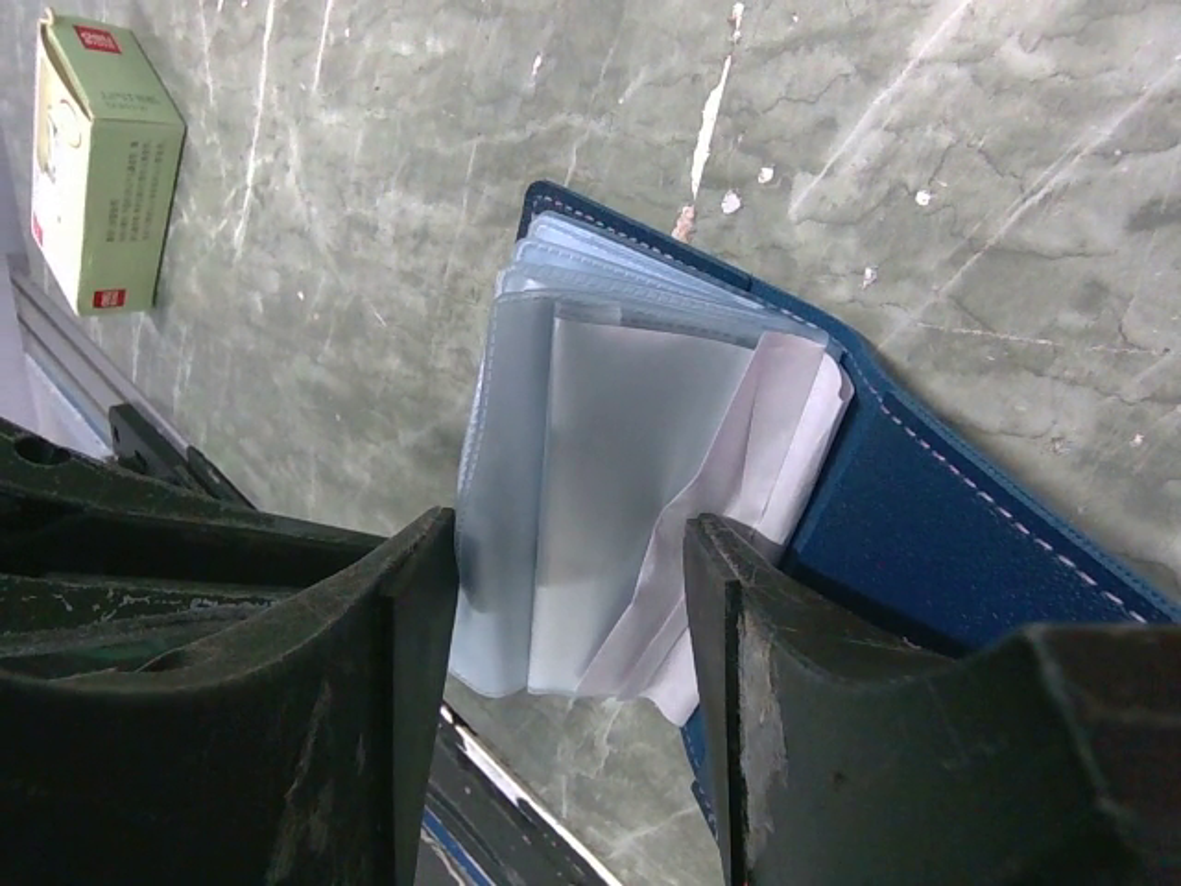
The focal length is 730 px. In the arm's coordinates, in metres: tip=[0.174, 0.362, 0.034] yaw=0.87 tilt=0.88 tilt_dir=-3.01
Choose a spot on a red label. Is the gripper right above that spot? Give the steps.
Red label: at (109, 298)
Going straight down, the gripper lands at: (589, 519)
Gap right in the image ≈ -0.299 m
Gap up in the image ≈ 0.016 m
Image right, in the arm's axes = (cos(yaw), sin(yaw)) = (cos(0.87), sin(0.87)) = (0.645, 0.764)
Image up, in the arm's axes = (-sin(yaw), cos(yaw)) = (-0.764, 0.645)
Move = gap right · image right + gap up · image up = -0.299 · (0.645, 0.764) + 0.016 · (-0.764, 0.645) = (-0.205, -0.218) m
New position = tip + move = (0.174, 0.362) + (-0.205, -0.218) = (-0.031, 0.144) m
Length of the move = √((-0.205)² + (-0.218)²) = 0.299 m
Lined up (within 0.02 m)? 0.299 ≥ 0.02, so no
